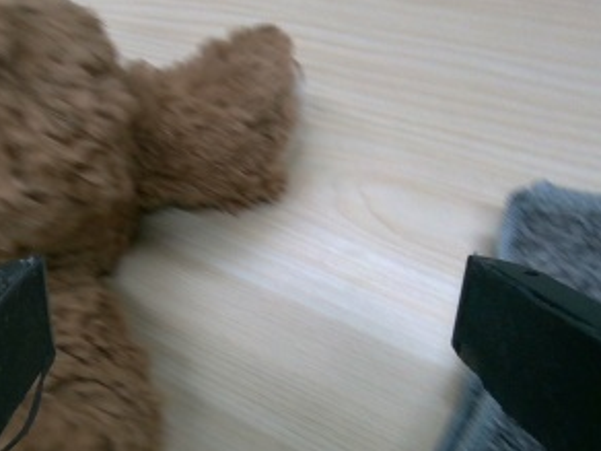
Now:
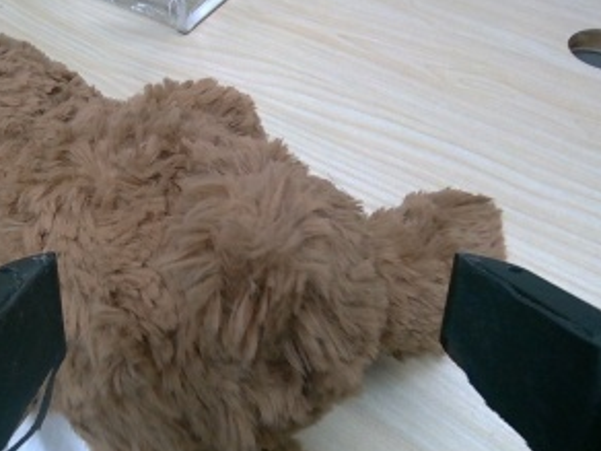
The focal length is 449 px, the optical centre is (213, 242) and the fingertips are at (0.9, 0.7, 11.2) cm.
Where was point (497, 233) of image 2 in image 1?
[282, 55]
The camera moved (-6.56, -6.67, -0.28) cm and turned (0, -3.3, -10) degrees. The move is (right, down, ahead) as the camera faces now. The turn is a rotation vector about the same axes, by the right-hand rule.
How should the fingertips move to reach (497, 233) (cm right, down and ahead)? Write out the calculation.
In image 1: (282, 55)
Lens distortion: small
Without the rotation = (282, 55) rotated by (0, 3.3, 10) degrees = (341, 70)
Parallax in y = 70 - 233 = -163 px
Pixels from centre = 70 - 242 = -172 px
Depth = (focal length · move down - pixels from centre · move ahead) / parallax = (449 · (-6.67) - (-172) · (-0.28)) / (-163) = (-2994.83 - 48.16) / (-163) = -3042.99 / (-163) = 18.7 cm
Right of the camera = (x - centre x) · depth / focal length = (497 - 213) · 18.7 / 449 = 11.8 cm
Down from the camera = (y - centre y) · depth / focal length = (233 - 242) · 18.7 / 449 = -0.4 cm
Offset = (right, down, depth) - fingertips = (11.8, -0.4, 18.7) - (0.9, 0.7, 11.2) = (10.9, -1.1, 7.5) cm
Would the fingertips close on that exact spot? no
